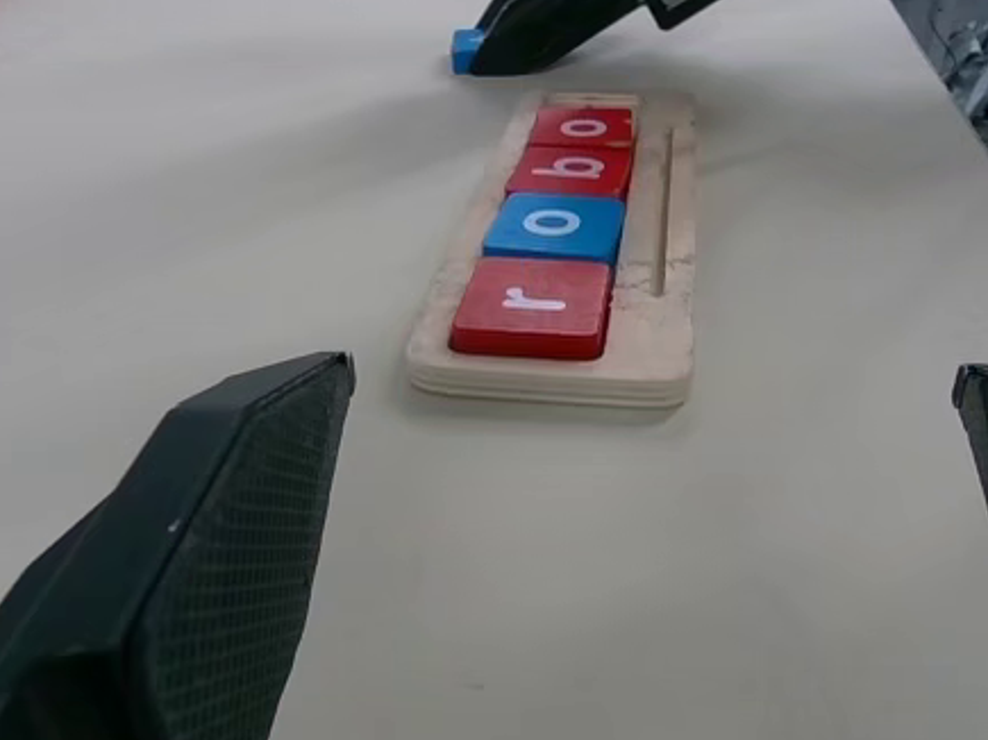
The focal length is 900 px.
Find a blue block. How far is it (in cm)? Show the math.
Pixel: (564, 228)
Edge pixels: (493, 223), (622, 232)
Size in pixels = sqrt((622 - 493)**2 + (232 - 223)**2) = 129 px
Physical size ~ 3.1 cm
Distance from the camera = focal length * physical size / size in pixels = 900 * 3.1 / 129 = 21.6 cm
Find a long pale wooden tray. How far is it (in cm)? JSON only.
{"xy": [646, 368], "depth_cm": 17.6}
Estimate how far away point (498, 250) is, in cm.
20.6
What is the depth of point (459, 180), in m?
0.262
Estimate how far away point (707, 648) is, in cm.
12.9
